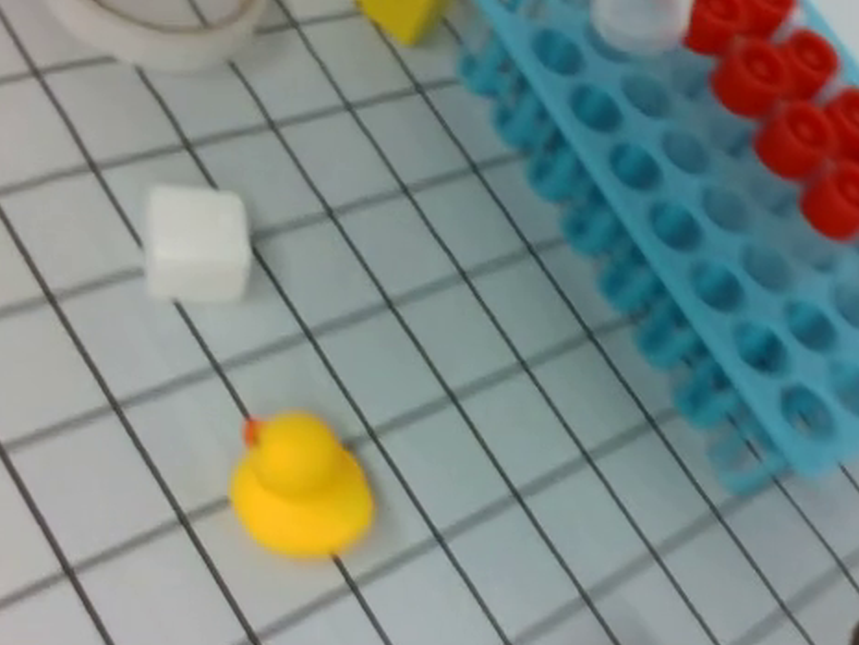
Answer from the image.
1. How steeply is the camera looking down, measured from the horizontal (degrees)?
52 degrees.
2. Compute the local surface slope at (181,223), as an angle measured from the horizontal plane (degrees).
3 degrees.
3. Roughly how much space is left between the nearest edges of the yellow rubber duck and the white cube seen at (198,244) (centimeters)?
7 cm.
